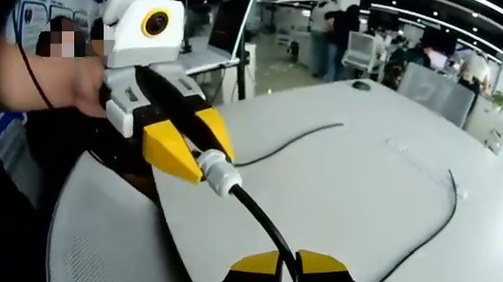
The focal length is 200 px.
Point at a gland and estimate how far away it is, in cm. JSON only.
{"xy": [218, 173], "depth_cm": 11.3}
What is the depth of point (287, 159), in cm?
45.4
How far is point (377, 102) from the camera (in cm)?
80.8
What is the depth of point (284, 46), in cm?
411.7
